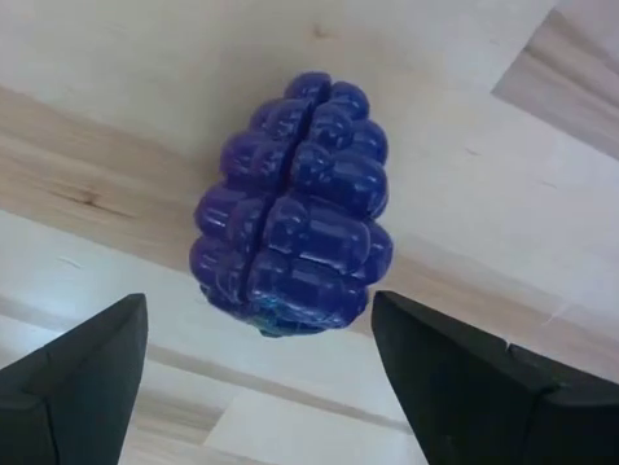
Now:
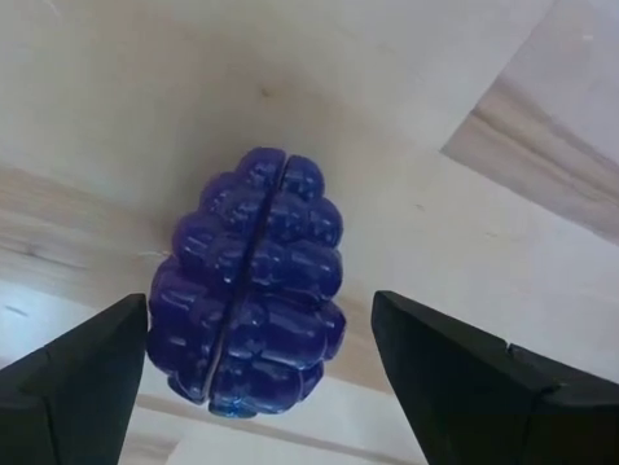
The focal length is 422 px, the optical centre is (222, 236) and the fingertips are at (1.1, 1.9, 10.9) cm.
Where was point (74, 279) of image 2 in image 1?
[127, 229]
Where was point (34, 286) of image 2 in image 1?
[90, 238]
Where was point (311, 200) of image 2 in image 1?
[357, 121]
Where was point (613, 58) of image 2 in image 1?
out of view
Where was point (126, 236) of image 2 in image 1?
[175, 183]
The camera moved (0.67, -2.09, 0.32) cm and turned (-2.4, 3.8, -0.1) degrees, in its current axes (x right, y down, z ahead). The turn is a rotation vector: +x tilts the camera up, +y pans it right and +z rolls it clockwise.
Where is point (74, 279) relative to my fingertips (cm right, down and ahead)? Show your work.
Same point in image 1: (127, 229)
Lens distortion: small
Corrected for the turn = (127, 229) rotated by (2.4, -3.8, 0.1) degrees = (97, 211)
Shift in y = 211 − 279 = -68 px
Pixels from centre = 211 − 236 = -25 px
Depth = (focal length × move down − pixels from centre × move ahead) ÷ shift = (422 × (-2.09) − (-25) × 0.32) ÷ (-68) = (-881.98 − (-8)) ÷ (-68) = -873.98 ÷ (-68) = 12.9 cm
Right of the camera = (x − centre x) × depth ÷ focal length = (74 − 222) × 12.9 ÷ 422 = -4.5 cm
Down from the camera = (y − centre y) × depth ÷ focal length = (279 − 236) × 12.9 ÷ 422 = 1.3 cm
From the fingertips = (right, down, depth) − fingertips = (-4.5, 1.3, 12.9) − (1.1, 1.9, 10.9) = (-5.6, -0.6, 2.0) cm
If I closed now, would that point be between the fingertips? no
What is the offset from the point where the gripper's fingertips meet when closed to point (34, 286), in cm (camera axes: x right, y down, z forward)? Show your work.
Same point in image 1: (90, 238)
Lens distortion: small
Corrected for the turn = (90, 238) rotated by (2.4, -3.8, 0.1) degrees = (58, 220)
Shift in y = 220 − 286 = -66 px
Pixels from centre = 220 − 236 = -16 px
Depth = (focal length × move down − pixels from centre × move ahead) ÷ shift = (422 × (-2.09) − (-16) × 0.32) ÷ (-66) = (-881.98 − (-5.12)) ÷ (-66) = -876.86 ÷ (-66) = 13.3 cm
Right of the camera = (x − centre x) × depth ÷ focal length = (34 − 222) × 13.3 ÷ 422 = -5.9 cm
Down from the camera = (y − centre y) × depth ÷ focal length = (286 − 236) × 13.3 ÷ 422 = 1.6 cm
From the fingertips = (right, down, depth) − fingertips = (-5.9, 1.6, 13.3) − (1.1, 1.9, 10.9) = (-7.0, -0.3, 2.4) cm
If I closed now, would that point be between the fingertips? no
